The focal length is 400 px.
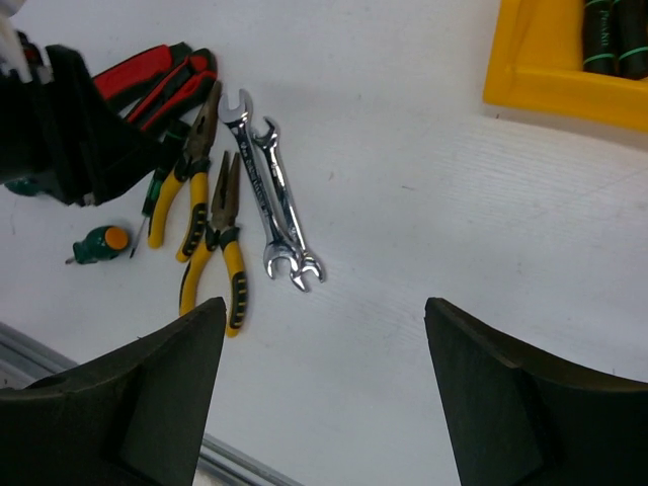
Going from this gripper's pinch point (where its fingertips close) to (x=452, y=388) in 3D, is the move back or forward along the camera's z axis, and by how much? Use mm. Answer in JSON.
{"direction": "back", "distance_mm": 31}

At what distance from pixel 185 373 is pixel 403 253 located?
219 mm

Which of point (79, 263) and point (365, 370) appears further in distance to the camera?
point (79, 263)

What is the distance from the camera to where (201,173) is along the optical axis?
34.9cm

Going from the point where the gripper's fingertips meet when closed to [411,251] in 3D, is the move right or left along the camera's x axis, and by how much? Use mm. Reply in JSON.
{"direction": "right", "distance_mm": 64}

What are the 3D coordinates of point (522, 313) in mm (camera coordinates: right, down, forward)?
(135, 47, 276)

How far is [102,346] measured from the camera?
0.419m

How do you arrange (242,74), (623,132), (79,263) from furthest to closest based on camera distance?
(79,263) → (242,74) → (623,132)

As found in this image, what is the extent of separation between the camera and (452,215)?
0.289 metres

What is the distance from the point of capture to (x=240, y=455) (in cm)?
36.7

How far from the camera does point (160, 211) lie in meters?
0.366

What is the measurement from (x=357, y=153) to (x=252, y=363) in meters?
0.204

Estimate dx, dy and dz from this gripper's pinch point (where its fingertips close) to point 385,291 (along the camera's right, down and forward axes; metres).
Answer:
(0.046, 0.012, 0.160)

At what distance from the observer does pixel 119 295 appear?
1.332 feet

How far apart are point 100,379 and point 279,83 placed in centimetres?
30.1

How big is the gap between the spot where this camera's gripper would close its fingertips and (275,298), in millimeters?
200

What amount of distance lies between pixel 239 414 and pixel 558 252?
29.7cm

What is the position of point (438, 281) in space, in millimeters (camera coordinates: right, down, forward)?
(81, 27, 295)

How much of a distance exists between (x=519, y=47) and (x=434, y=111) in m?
0.066

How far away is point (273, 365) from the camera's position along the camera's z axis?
348 millimetres

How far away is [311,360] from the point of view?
33.5 cm

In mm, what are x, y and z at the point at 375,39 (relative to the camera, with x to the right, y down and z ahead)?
(35, -157, 301)

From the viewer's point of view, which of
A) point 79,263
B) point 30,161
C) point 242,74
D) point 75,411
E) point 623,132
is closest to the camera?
point 75,411

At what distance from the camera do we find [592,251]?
25.9 centimetres

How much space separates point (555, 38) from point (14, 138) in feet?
1.085

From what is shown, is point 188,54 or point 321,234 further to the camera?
point 188,54

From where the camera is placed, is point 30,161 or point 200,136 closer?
point 30,161
